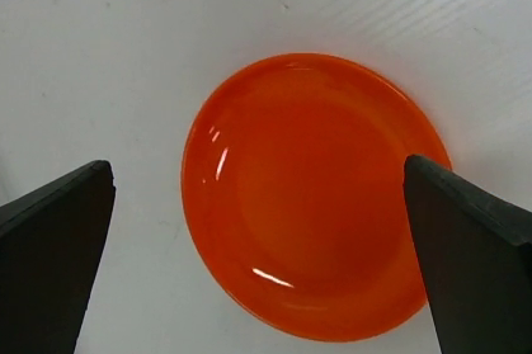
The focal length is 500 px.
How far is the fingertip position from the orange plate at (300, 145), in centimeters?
It's 11.9 cm.
